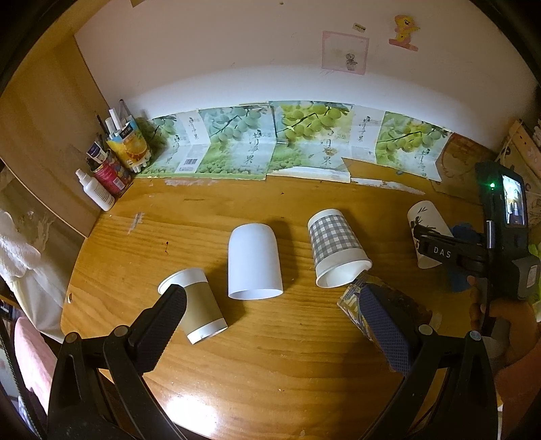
If the brown-sleeved cup located at x=202, y=321 and the grey plaid cup located at x=331, y=234 traded places, would the grey plaid cup located at x=331, y=234 end up to the right or left of the brown-sleeved cup located at x=202, y=321? left
Is a rightward move in the image the correct choice for getting from the brown-sleeved cup located at x=202, y=321 to the grey plaid cup located at x=331, y=234? yes
